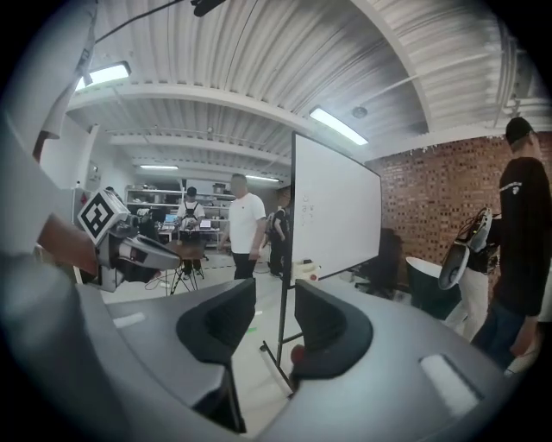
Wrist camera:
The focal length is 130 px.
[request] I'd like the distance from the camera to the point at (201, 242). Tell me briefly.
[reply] Maybe 1.79 m.
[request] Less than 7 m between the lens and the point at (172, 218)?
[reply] Yes.
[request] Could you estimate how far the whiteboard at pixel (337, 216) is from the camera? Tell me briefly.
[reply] Depth: 0.82 m.
